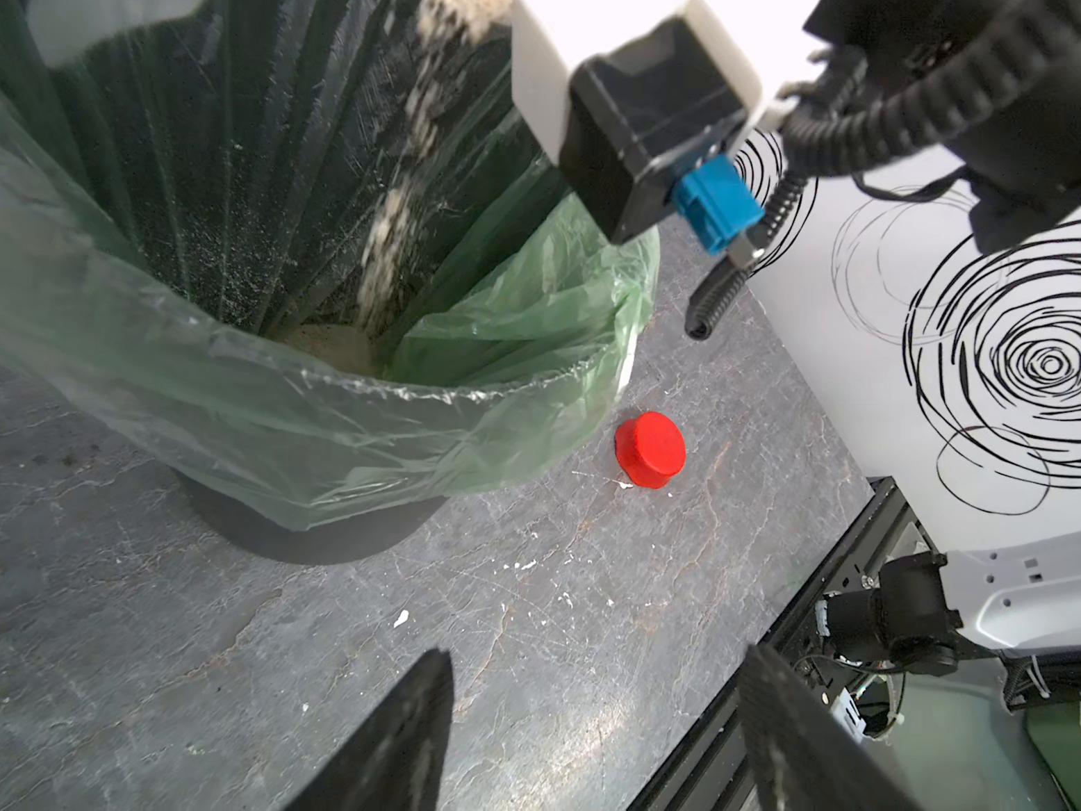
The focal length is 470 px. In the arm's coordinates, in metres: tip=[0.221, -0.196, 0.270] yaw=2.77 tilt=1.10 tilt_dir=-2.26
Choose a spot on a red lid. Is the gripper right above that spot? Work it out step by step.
Red lid: pixel (648, 441)
Spot straight below the gripper: (371, 687)
Error right in the image ≈ 0.204 m
Error up in the image ≈ 0.196 m
Image right, in the arm's axes = (cos(yaw), sin(yaw)) = (cos(2.77), sin(2.77)) = (-0.932, 0.363)
Image up, in the arm's axes = (-sin(yaw), cos(yaw)) = (-0.363, -0.932)
Move = error right · image right + error up · image up = 0.204 · (-0.932, 0.363) + 0.196 · (-0.363, -0.932) = (-0.261, -0.109) m
Target = tip + move = (0.221, -0.196) + (-0.261, -0.109) = (-0.040, -0.305) m
Length of the move = √((-0.261)² + (-0.109)²) = 0.283 m
Lined up (within 0.02 m)? 0.283 ≥ 0.02, so no
